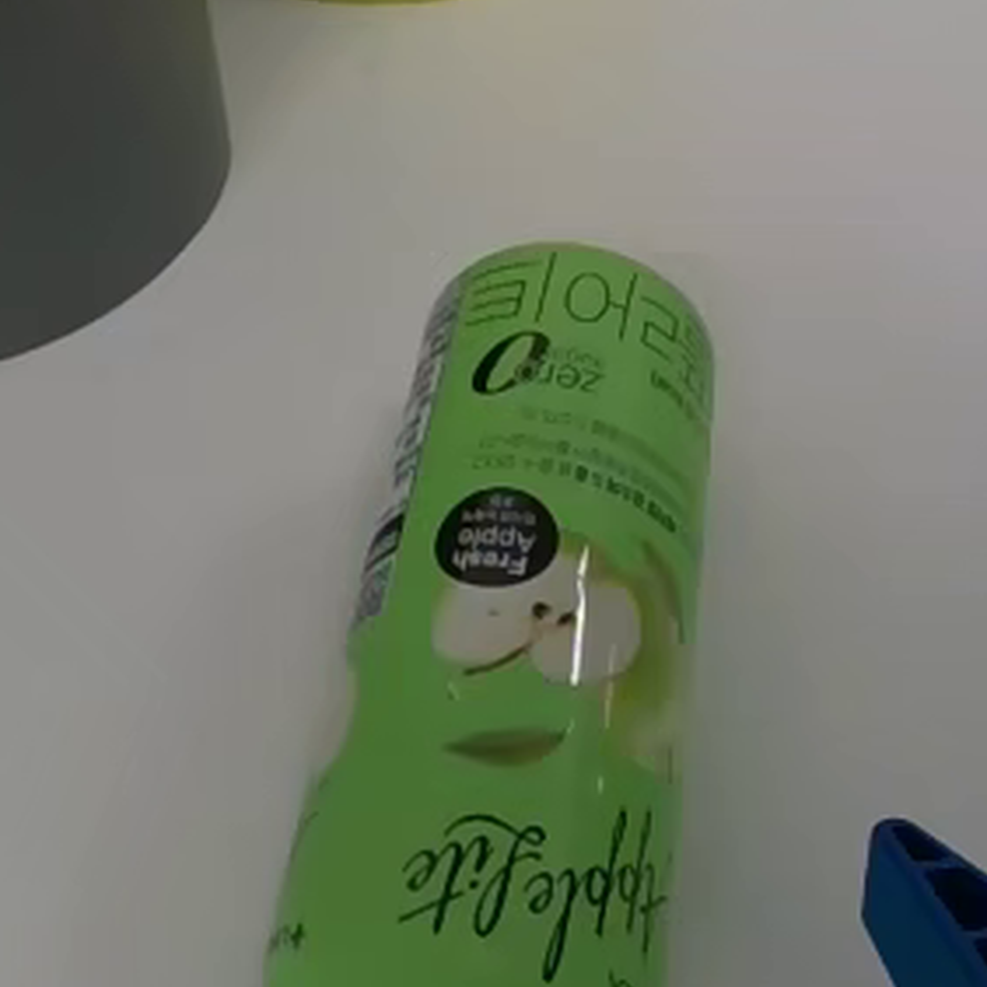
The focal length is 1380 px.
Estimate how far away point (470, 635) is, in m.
0.227
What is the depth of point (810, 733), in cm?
26.9
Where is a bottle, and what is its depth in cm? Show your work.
Location: (516, 726)
Edges: (310, 795), (673, 872)
Apparent size = sqrt((673 - 310)**2 + (872 - 795)**2) = 371 px
Physical size ~ 6.0 cm
Distance from the camera = focal length * physical size / apparent size = 1380 * 6.0 / 371 = 22.3 cm
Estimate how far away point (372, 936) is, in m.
0.200
